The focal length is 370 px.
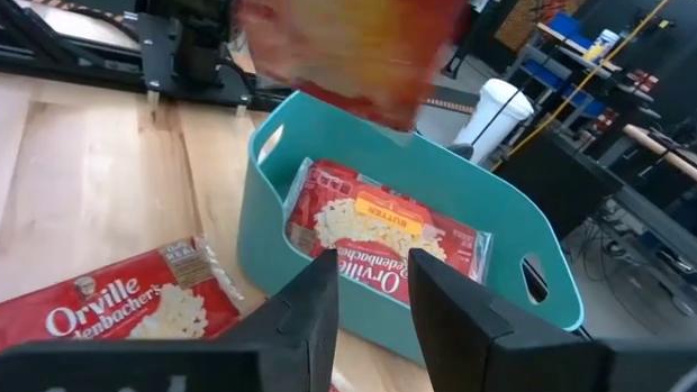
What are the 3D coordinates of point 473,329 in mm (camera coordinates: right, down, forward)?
(22, 24, 65)

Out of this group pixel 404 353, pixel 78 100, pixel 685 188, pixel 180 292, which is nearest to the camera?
pixel 180 292

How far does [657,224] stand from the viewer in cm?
203.7

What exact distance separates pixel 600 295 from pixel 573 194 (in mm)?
648

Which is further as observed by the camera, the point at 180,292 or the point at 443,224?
the point at 443,224

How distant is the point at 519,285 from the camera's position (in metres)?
0.337

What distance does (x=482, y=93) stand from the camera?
252.9 cm

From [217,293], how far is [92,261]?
0.094 m

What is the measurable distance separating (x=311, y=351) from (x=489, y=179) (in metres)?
0.360

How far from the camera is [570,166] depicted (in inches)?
80.98

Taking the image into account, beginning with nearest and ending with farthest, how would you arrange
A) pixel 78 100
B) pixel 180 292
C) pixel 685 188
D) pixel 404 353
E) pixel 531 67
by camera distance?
pixel 180 292 < pixel 404 353 < pixel 78 100 < pixel 685 188 < pixel 531 67

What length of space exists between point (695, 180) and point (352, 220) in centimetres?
243.5

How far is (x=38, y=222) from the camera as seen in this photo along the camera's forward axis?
10.43 inches

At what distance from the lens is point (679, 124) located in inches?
89.70

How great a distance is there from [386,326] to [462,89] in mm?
4423

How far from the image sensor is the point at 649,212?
2069 mm

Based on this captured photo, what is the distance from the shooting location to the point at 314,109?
1.173ft

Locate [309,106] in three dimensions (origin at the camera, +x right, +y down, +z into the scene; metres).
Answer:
(-0.037, -0.086, 0.350)

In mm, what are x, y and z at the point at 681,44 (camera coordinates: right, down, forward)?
(2010, -915, 2210)

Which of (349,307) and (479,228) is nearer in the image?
(349,307)

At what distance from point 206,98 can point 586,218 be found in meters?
2.293

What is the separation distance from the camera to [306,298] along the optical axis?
7.2 cm

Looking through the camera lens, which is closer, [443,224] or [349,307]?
[349,307]
